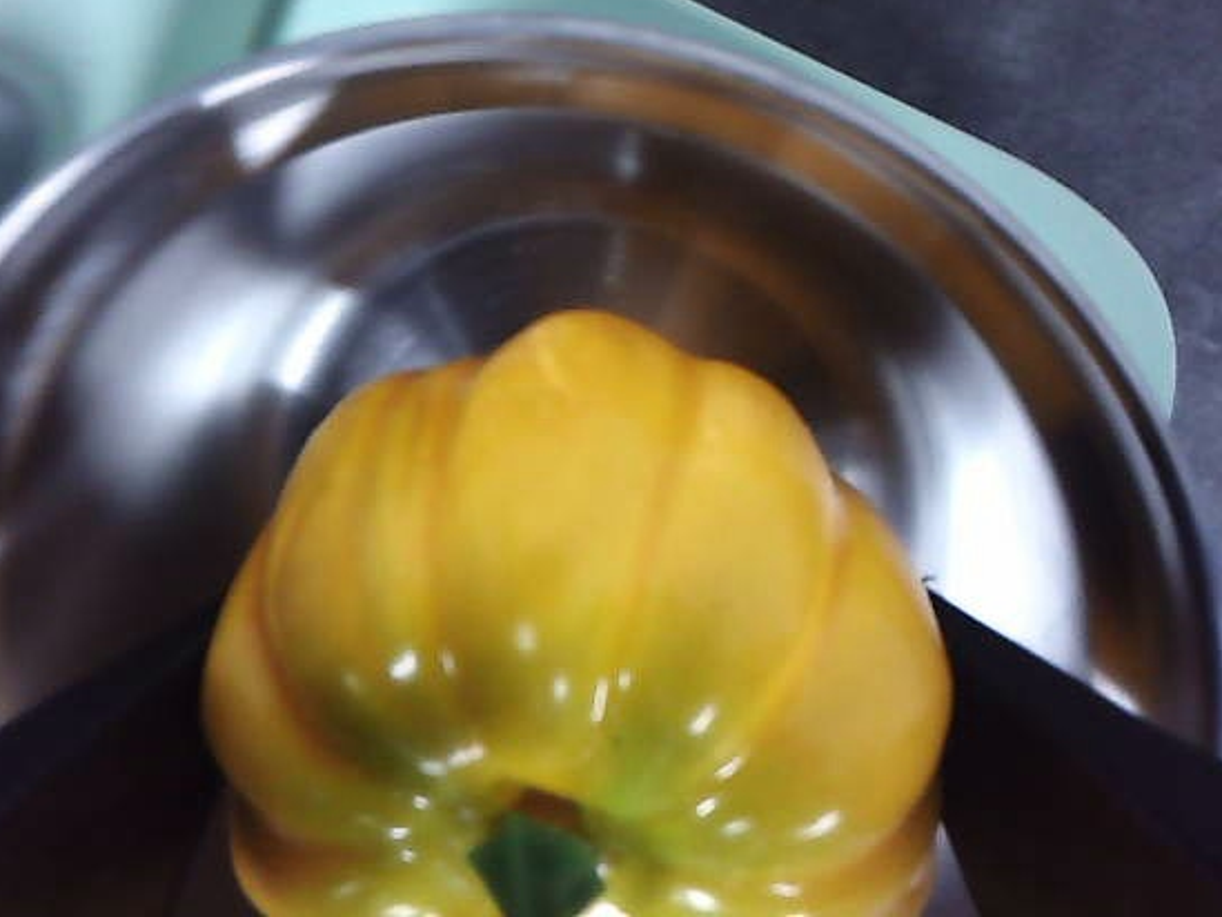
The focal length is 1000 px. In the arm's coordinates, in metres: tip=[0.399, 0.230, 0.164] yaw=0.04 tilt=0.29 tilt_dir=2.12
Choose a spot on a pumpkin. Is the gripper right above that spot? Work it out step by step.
Pumpkin: at (577, 617)
Where the gripper would land: (580, 620)
Error right in the picture ≈ 0.006 m
Error up in the picture ≈ 0.017 m
Picture right, in the arm's axes = (cos(yaw), sin(yaw)) = (cos(0.04), sin(0.04)) = (0.999, 0.040)
Picture up, in the arm's axes = (-sin(yaw), cos(yaw)) = (-0.040, 0.999)
Move = error right × picture right + error up × picture up = 0.006 × (0.999, 0.040) + 0.017 × (-0.040, 0.999) = (0.005, 0.017) m
Target = tip + move = (0.399, 0.230) + (0.005, 0.017) = (0.404, 0.247) m
Length of the move = √(0.005² + 0.017²) = 0.018 m
Lined up (within 0.02 m)? 0.018 < 0.02, so yes
